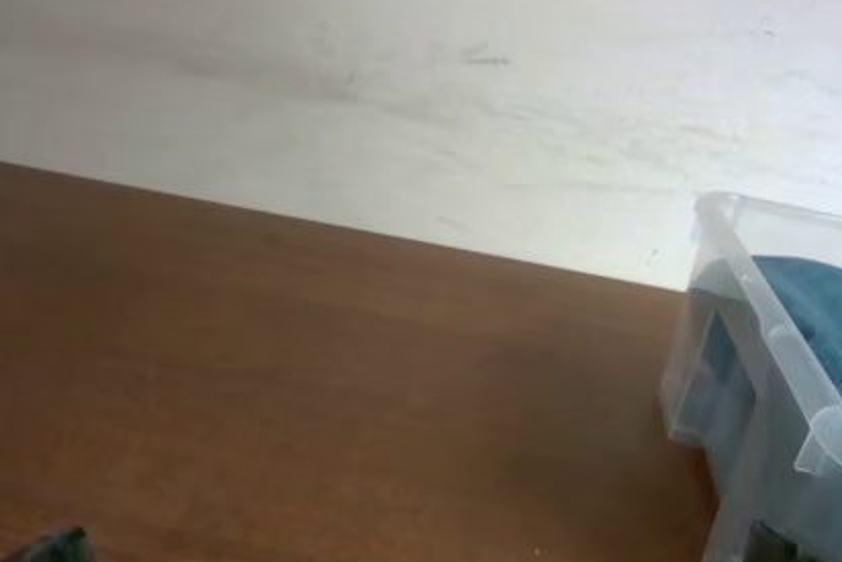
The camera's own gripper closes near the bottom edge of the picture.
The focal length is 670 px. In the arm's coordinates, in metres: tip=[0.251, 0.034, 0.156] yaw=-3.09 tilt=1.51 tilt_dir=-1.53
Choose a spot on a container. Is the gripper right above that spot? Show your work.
Container: pixel (832, 456)
Spot straight below the gripper: below the image
Error right in the image ≈ 0.139 m
Error up in the image ≈ 0.096 m
Image right, in the arm's axes = (cos(yaw), sin(yaw)) = (cos(-3.09), sin(-3.09)) = (-0.999, -0.052)
Image up, in the arm's axes = (-sin(yaw), cos(yaw)) = (0.052, -0.999)
Move = error right × image right + error up × image up = 0.139 × (-0.999, -0.052) + 0.096 × (0.052, -0.999) = (-0.134, -0.103) m
Target = tip + move = (0.251, 0.034) + (-0.134, -0.103) = (0.117, -0.069) m
Distance to move = √((-0.134)² + (-0.103)²) = 0.169 m
Lined up (within 0.02 m)? 0.169 ≥ 0.02, so no
